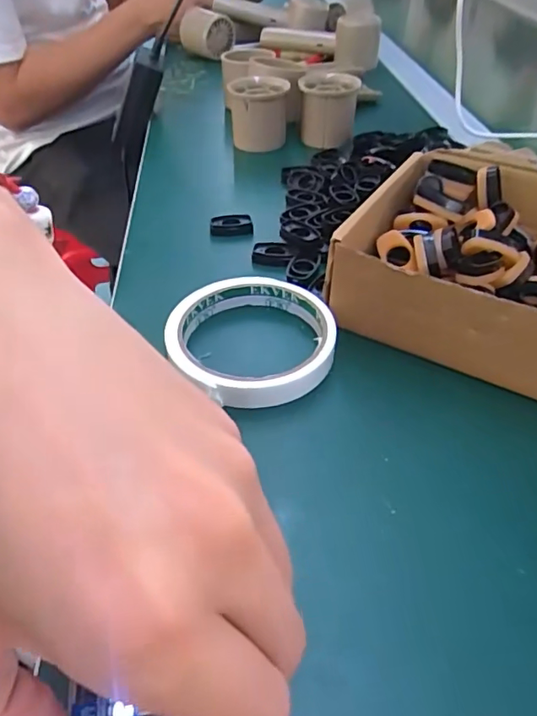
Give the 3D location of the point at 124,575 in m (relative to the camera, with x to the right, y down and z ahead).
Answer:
(-0.025, 0.038, 0.095)

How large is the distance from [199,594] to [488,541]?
15.6cm

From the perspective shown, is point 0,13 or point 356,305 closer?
point 356,305

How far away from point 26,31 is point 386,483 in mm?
816

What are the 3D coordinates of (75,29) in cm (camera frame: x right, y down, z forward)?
(-27.9, -47.4, 75.0)

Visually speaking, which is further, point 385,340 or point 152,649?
point 385,340

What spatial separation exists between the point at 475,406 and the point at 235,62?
434 mm

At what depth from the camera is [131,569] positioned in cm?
9.6

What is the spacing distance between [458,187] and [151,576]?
12.71 inches

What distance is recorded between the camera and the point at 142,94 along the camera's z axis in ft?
1.77

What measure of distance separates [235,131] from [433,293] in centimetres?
32.1

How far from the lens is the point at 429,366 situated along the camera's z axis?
0.951 ft

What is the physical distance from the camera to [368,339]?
1.009ft

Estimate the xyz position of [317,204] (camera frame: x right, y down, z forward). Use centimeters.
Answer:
(3.7, -11.8, 40.9)

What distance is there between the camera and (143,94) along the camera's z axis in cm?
53.9

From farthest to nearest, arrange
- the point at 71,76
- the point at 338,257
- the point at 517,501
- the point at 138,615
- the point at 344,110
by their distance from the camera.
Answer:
1. the point at 71,76
2. the point at 344,110
3. the point at 338,257
4. the point at 517,501
5. the point at 138,615

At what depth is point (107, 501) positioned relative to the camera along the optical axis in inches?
3.92

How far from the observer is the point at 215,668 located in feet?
0.34

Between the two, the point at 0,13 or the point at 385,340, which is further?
the point at 0,13

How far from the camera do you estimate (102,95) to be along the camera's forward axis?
2.685ft

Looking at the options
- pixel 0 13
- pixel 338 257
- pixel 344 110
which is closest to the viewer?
pixel 338 257

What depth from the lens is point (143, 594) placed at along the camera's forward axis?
95mm

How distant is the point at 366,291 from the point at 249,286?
0.07m
